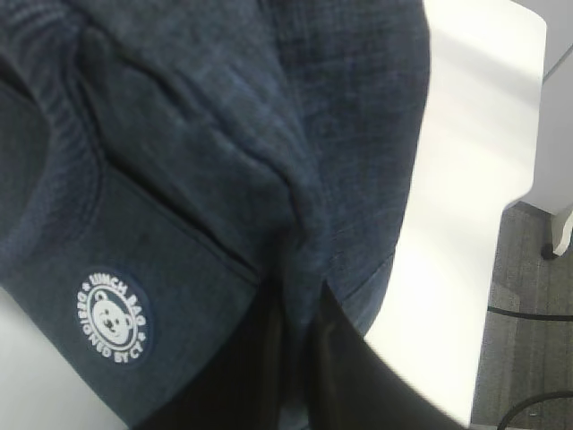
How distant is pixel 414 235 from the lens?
32.5cm

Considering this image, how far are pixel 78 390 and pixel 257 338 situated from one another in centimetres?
16.3

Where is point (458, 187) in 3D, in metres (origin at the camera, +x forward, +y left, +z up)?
(0.370, -0.144, 0.011)

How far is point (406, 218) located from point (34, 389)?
0.25m

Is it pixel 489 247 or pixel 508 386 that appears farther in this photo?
pixel 508 386

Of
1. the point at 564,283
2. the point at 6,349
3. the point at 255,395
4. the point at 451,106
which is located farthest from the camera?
the point at 564,283

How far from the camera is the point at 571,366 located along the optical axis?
1219 millimetres

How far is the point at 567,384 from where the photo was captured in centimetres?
118.3

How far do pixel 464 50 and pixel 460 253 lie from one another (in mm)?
285

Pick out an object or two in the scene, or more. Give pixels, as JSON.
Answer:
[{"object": "round white logo", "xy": [113, 315]}]

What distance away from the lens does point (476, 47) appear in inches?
20.52

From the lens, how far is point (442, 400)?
0.26 m

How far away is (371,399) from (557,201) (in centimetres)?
163.4

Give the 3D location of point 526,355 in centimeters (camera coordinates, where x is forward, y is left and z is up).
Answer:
(120.0, -64.7, -41.7)

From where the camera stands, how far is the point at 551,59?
109.3 centimetres

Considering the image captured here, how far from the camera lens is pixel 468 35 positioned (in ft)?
1.74

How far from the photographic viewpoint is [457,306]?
30.0 centimetres

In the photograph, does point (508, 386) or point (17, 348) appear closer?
point (17, 348)
